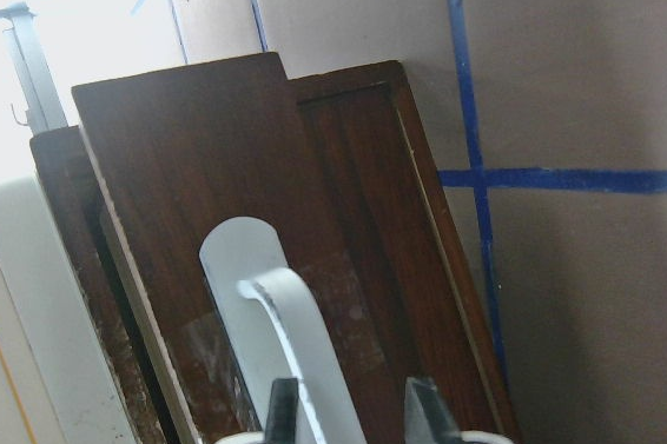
1. Should the TCP slide left or right to align with the dark brown drawer located at (186,141)?
a. left
b. right
a. left
2. If I want the jaws centered on the dark brown drawer located at (186,141) vertically in the wrist view, how far up or down do I go?
a. 2.9 in down
b. 2.9 in up
b. 2.9 in up
3. What forward distance along the gripper's pointing direction separates the fingertips from the dark brown drawer located at (186,141)?
a. 2.3 in
b. 9.7 in
c. 4.7 in
a. 2.3 in
